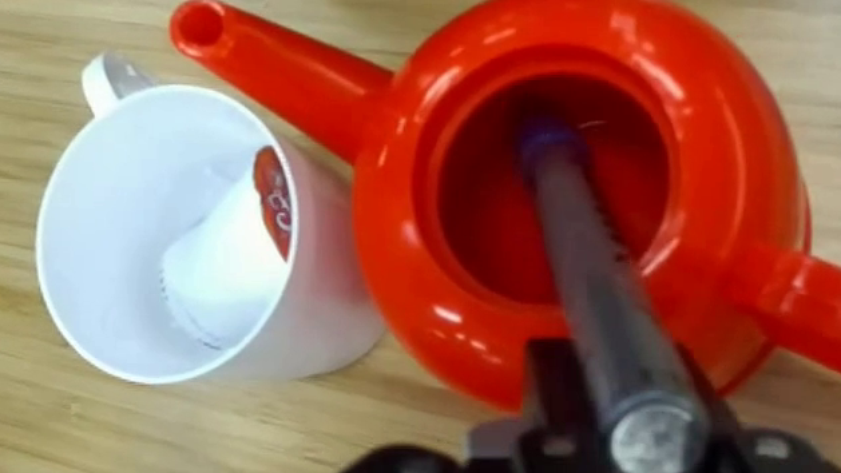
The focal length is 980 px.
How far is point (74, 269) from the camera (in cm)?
24.1
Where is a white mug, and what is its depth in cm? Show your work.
Pixel: (336, 303)
Opposite edges: (175, 382), (261, 119)
Apparent span = sqrt((261 - 175)^2 + (382 - 119)^2) = 277 px
Physical span: about 7.0 cm
Depth = focal length * physical span / apparent span = 980 * 7.0 / 277 = 24.8 cm
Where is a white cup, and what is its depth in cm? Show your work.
Pixel: (231, 262)
Opposite edges: (174, 382), (260, 119)
Apparent span = sqrt((260 - 174)^2 + (382 - 119)^2) = 277 px
Physical span: about 7.0 cm
Depth = focal length * physical span / apparent span = 980 * 7.0 / 277 = 24.8 cm
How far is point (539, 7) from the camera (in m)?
0.209
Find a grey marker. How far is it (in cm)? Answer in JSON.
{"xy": [599, 290], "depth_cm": 16.4}
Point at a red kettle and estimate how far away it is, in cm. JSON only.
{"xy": [745, 110], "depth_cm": 19.4}
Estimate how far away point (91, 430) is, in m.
0.332
